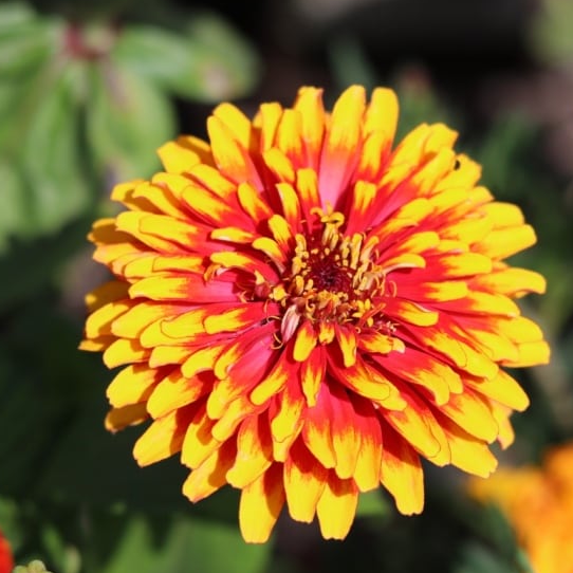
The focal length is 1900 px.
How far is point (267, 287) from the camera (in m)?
0.281
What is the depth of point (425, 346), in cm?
27.7
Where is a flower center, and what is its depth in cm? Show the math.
Pixel: (330, 279)
Opposite edges: (287, 340), (359, 235)
Size in the image = sqrt((359 - 287)^2 + (340 - 235)^2) = 127 px
Physical size ≈ 1.9 cm
Depth = focal length * physical size / size in the image = 1900 * 1.9 / 127 = 28.4 cm
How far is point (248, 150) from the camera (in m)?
0.289
